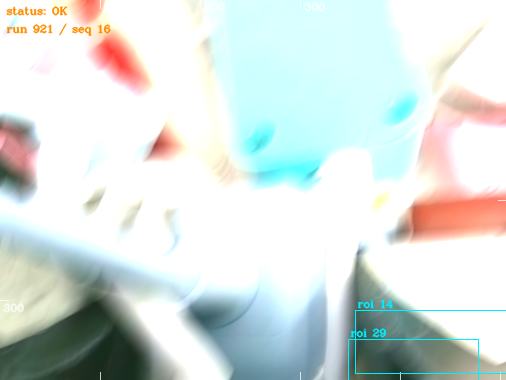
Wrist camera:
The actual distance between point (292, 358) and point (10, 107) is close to 12 centimeters.
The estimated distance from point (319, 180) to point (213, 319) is 4 centimeters.
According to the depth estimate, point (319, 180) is 13 centimeters from the camera.
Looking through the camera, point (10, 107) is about 17 centimeters away.
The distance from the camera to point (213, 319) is 12 centimeters.
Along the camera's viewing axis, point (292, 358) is 11 centimeters out.
